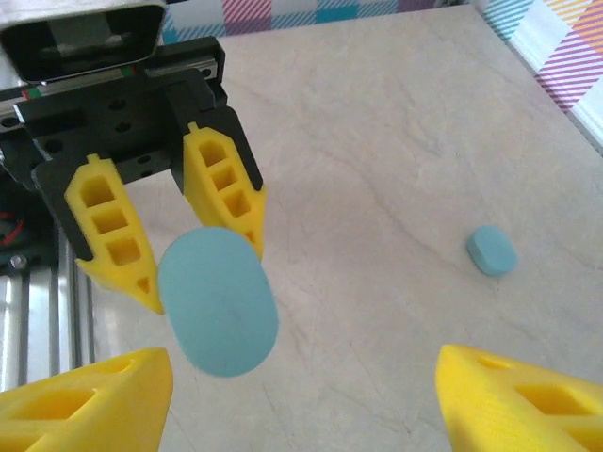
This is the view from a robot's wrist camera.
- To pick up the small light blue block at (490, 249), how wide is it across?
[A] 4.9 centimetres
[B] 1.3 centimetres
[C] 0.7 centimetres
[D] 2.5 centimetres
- A
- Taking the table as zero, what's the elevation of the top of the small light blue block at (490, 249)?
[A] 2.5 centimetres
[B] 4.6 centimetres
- A
